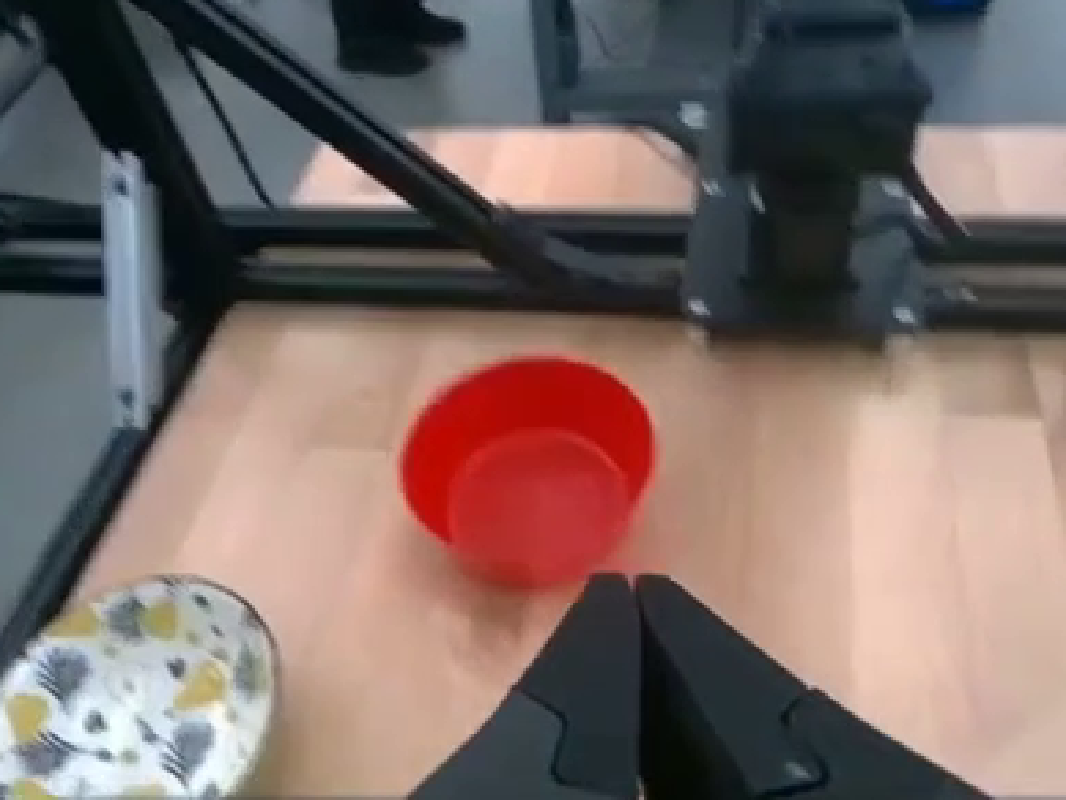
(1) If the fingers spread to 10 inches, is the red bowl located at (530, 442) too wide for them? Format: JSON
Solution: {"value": false}
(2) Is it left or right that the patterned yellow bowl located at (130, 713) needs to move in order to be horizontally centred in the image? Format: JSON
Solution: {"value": "right"}
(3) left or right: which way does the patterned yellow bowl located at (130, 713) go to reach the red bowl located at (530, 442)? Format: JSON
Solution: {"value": "right"}
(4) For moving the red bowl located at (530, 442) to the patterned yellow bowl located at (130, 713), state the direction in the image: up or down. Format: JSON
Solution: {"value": "down"}
